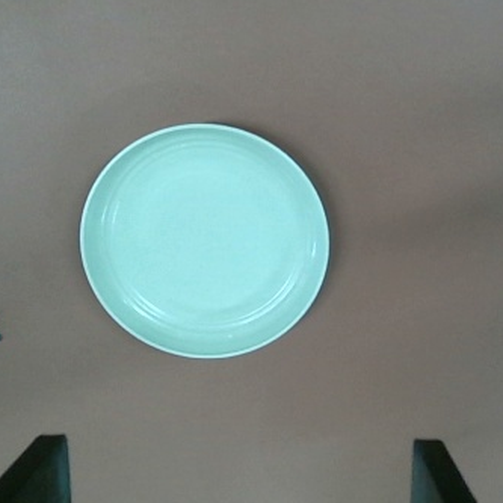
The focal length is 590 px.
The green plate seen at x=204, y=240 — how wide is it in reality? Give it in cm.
20.0 centimetres
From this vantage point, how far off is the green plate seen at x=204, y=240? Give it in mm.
487 millimetres
